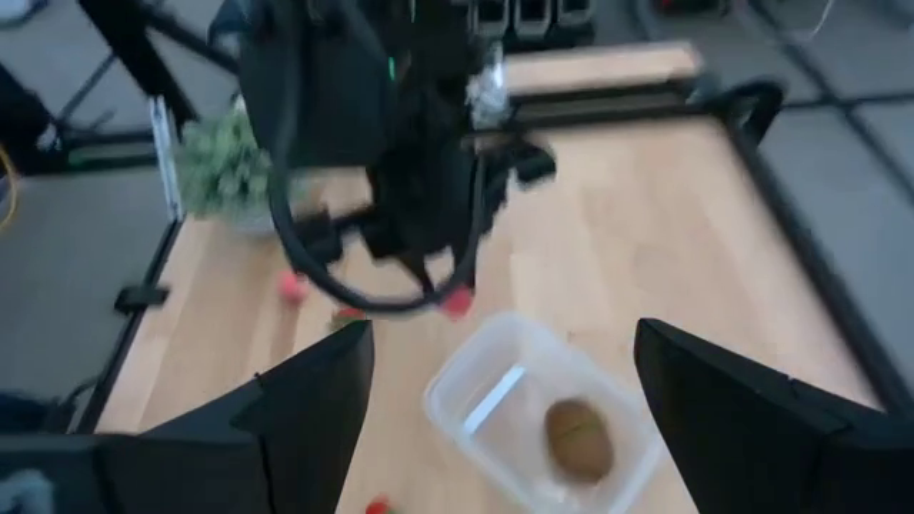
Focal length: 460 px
Looking down the gripper's axis, the fingertips are behind the tub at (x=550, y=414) by 21.7 centimeters.
The sideways and vertical offset from the gripper's axis to the tub is 6.5 centimeters right and 19.9 centimeters down.
